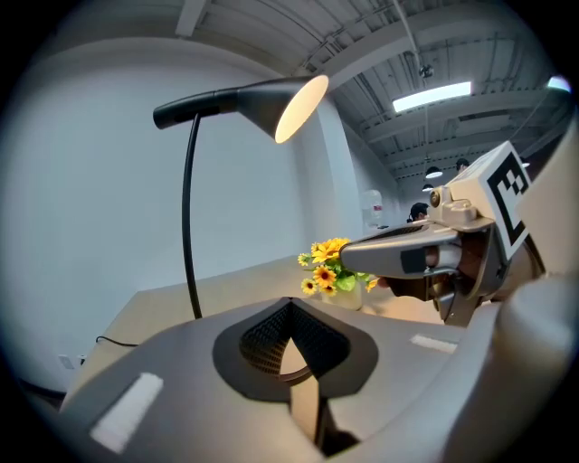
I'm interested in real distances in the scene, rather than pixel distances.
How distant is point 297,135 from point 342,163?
621 millimetres

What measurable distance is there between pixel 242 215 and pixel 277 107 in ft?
2.688

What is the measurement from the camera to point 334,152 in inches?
53.81

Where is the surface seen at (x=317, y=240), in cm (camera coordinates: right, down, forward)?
(28.8, 11.1, 139.3)

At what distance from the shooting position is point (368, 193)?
5.884 ft

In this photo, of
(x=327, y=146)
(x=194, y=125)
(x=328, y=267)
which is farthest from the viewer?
(x=327, y=146)

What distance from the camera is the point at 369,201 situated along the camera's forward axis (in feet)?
5.828

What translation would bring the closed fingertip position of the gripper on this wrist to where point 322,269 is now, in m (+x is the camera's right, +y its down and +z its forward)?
(0.048, 0.015, 0.118)

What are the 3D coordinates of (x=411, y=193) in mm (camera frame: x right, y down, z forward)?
(4721, -1388, 4214)

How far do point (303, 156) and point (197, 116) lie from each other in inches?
56.37

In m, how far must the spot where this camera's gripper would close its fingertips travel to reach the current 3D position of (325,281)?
0.131

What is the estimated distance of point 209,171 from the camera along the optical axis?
76.6 centimetres

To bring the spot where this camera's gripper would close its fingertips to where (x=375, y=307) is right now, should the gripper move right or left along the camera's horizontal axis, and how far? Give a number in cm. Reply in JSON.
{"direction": "right", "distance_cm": 20.1}

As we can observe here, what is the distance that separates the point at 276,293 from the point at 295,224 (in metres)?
0.853

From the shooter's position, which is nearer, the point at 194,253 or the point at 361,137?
the point at 194,253

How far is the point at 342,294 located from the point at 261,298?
10.04 inches

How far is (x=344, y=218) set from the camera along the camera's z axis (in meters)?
1.310

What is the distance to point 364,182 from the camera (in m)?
2.842

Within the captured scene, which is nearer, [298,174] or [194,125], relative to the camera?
[194,125]

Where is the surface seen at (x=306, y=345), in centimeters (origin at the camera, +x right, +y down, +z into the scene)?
(1.1, 8.1, 7.7)

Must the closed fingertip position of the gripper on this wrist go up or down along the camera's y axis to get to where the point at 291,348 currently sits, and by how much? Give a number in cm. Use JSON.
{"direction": "down", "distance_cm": 15.7}

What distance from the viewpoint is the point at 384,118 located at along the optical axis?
2768 millimetres

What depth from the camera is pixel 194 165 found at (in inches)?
27.69

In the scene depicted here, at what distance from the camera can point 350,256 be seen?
122 mm

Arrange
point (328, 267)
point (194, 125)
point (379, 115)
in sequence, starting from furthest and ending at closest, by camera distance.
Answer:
1. point (379, 115)
2. point (328, 267)
3. point (194, 125)

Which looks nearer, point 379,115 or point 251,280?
point 251,280

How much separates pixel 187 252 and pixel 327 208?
4.192 ft
